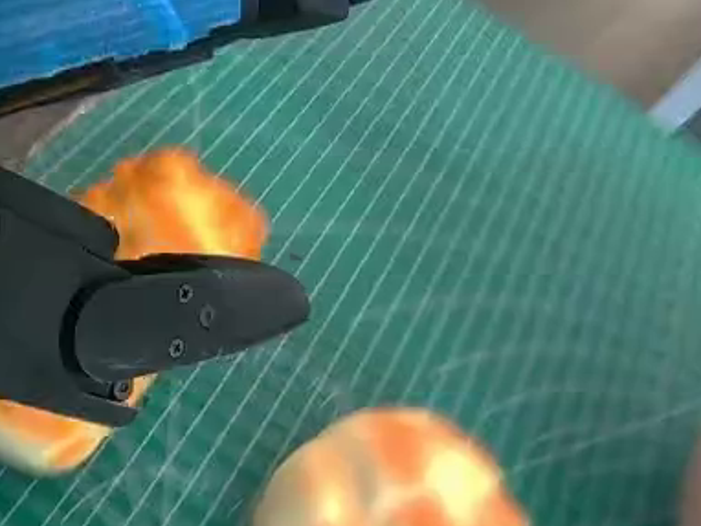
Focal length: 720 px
(1) Estimate the real-world distance between the point at (x=430, y=521) and the long loaf seen at (x=155, y=208).
Solution: 11.8 cm
(2) How far does the camera sit from the point at (x=430, y=206)?
Solution: 32.7 cm
(3) Need the closer of the point at (x=536, y=180) and the long loaf seen at (x=155, y=208) to the camera.
Solution: the long loaf seen at (x=155, y=208)
(4) how far away is the point at (x=430, y=521) from the camera in this shot
Solution: 19.9 cm
(5) what is distance between the point at (x=197, y=231) and the point at (x=364, y=420)
Solution: 7.5 cm
(6) What is the depth value of the point at (x=197, y=231)?
Solution: 21.3 cm
(7) I need to know: is the point at (x=364, y=420) nearer the camera than the point at (x=470, y=237) is? Reply YES or NO.
Solution: YES
(8) What is the depth value of the point at (x=360, y=255)?
Solution: 29.7 cm
